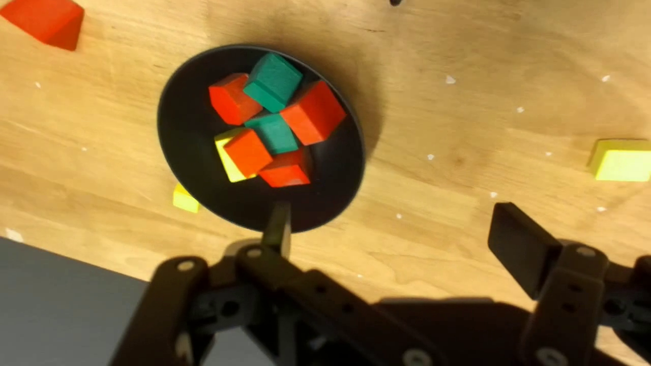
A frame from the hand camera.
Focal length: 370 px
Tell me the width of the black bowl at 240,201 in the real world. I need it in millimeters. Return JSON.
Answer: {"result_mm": 167}
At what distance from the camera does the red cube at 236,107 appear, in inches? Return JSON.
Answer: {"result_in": 11.9}
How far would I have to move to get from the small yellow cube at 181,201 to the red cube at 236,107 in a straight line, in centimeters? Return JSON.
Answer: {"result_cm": 15.9}
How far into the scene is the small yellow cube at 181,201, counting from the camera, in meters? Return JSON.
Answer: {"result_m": 0.408}
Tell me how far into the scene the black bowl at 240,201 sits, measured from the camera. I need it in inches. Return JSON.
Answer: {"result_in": 14.1}
